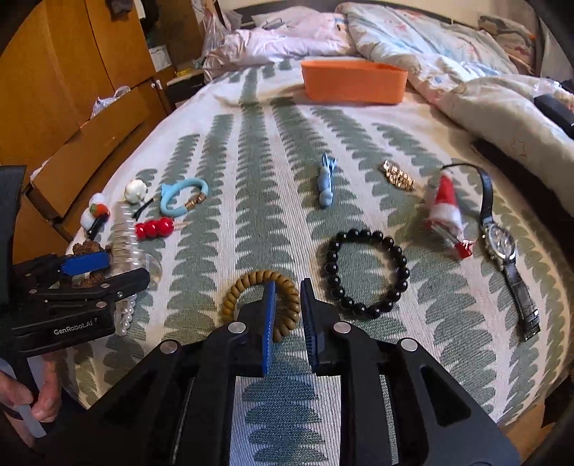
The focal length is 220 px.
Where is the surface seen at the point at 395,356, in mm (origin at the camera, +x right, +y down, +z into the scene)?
(40, 45, 63)

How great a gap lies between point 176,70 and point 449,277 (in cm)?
221.6

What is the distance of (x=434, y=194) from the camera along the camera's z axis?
0.175 meters

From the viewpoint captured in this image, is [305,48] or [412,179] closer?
[412,179]

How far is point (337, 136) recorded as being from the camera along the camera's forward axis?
0.249m

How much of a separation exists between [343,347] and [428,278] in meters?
0.108

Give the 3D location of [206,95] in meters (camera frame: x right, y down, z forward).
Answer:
(-0.227, -0.397, 0.543)

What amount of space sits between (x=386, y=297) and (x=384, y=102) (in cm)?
35.8

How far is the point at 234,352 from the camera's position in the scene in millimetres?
70

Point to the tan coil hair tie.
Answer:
[248,290]

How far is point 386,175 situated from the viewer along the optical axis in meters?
0.195

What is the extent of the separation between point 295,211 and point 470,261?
0.520 feet

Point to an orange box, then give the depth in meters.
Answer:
(353, 86), 0.311 meters

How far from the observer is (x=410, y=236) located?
15.8 cm

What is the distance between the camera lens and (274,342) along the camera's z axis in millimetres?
131

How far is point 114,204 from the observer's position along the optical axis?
0.895 feet

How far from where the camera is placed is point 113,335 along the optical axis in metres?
0.142

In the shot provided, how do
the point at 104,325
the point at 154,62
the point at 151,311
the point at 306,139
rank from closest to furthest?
the point at 104,325 < the point at 151,311 < the point at 306,139 < the point at 154,62

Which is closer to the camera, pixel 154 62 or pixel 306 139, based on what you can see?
pixel 306 139
